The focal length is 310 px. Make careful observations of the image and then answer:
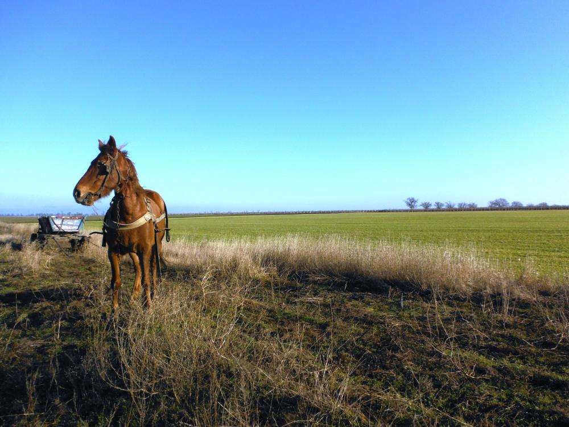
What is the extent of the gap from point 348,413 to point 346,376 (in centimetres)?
33

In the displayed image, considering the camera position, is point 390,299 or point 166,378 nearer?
point 166,378

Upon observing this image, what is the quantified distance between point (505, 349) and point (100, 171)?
5673 millimetres

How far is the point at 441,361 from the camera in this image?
10.7ft

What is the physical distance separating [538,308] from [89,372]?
6019 millimetres

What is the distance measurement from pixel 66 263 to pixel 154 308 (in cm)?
750

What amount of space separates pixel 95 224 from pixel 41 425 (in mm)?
55517

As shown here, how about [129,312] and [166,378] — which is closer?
[166,378]

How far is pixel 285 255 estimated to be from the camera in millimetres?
8758

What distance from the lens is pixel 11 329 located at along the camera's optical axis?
4.11 metres

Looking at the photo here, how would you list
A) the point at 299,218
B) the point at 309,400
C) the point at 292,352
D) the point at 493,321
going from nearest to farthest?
the point at 309,400
the point at 292,352
the point at 493,321
the point at 299,218

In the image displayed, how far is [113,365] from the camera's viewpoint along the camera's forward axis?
10.2ft

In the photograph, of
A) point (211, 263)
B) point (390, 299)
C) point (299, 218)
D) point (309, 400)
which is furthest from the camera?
point (299, 218)

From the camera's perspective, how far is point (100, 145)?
4.59 meters

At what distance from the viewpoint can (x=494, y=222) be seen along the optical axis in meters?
38.8

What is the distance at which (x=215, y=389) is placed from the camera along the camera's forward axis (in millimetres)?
2590

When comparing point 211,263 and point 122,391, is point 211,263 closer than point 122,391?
No

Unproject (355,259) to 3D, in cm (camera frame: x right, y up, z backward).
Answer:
(173, -111, -755)

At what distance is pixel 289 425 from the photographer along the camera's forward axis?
2248 millimetres

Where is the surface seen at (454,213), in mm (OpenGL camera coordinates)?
(41650, -70, -76250)

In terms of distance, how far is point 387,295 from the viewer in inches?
230

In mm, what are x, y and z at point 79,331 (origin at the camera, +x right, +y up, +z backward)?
(-2666, -1534, -4055)

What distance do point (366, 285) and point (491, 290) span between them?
88.4 inches
